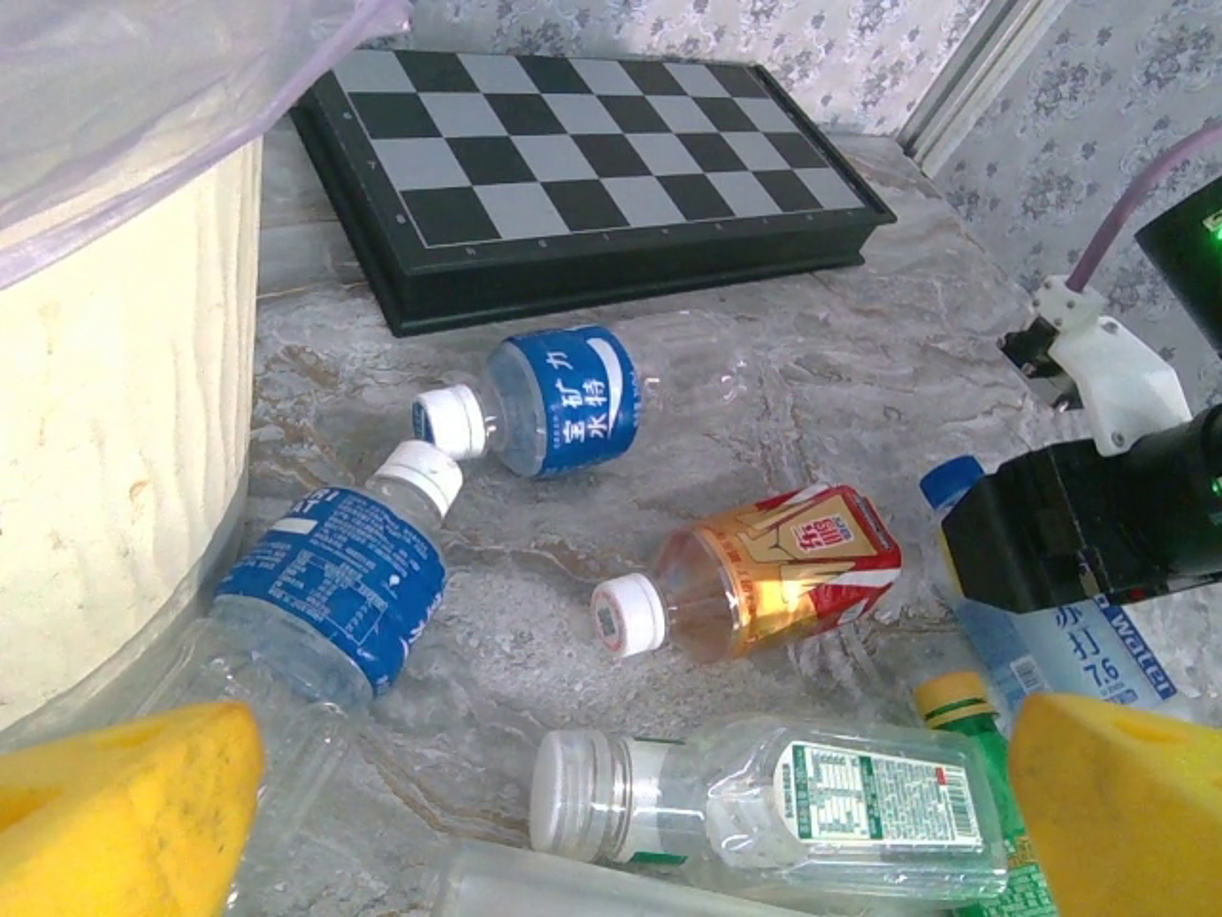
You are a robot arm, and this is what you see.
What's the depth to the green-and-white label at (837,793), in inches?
9.8in
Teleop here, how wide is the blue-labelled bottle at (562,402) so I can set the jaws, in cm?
5.9cm
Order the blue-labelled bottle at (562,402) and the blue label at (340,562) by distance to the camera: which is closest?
the blue label
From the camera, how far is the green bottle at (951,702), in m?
0.316m
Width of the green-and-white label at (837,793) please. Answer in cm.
2.8cm
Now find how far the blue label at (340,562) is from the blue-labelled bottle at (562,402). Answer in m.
0.111m
